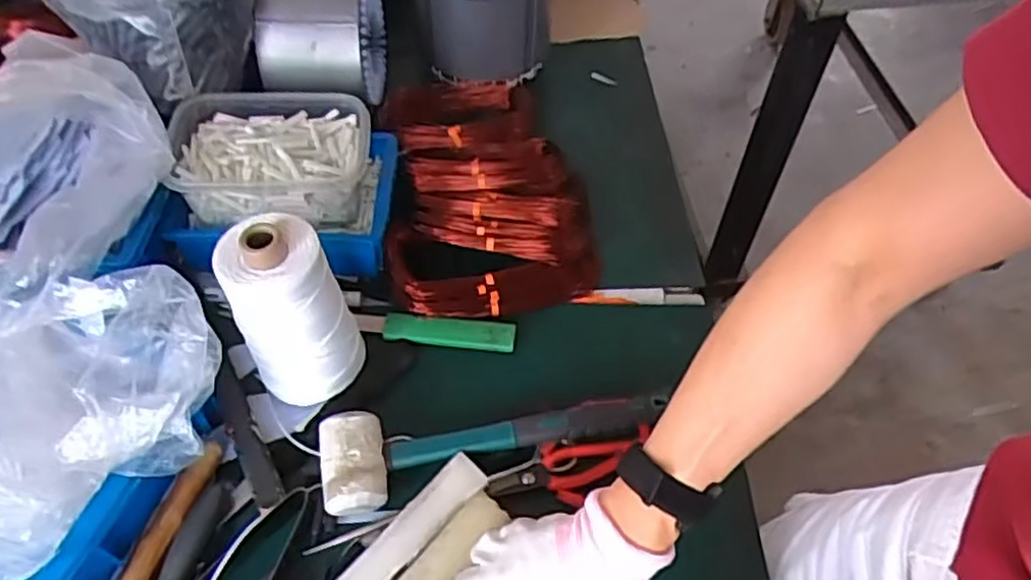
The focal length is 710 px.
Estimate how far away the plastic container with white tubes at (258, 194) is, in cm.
64.6
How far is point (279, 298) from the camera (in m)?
0.512
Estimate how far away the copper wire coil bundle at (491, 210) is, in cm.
72.5
